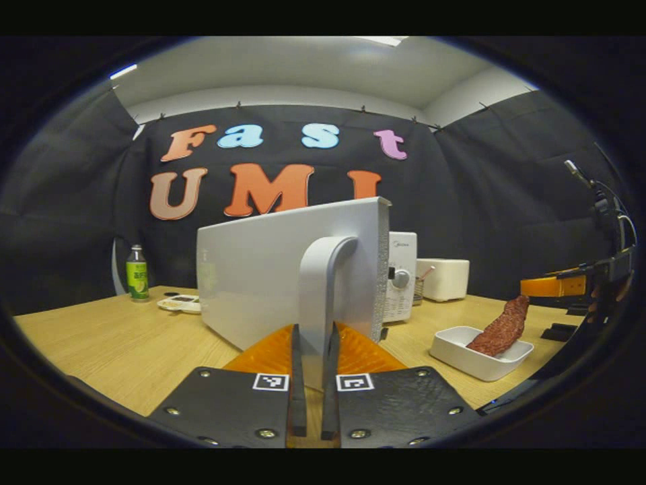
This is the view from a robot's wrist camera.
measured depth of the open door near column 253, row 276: 20.7 cm.
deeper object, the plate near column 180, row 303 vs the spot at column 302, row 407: The plate near column 180, row 303.
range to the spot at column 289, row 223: 17.5 cm.
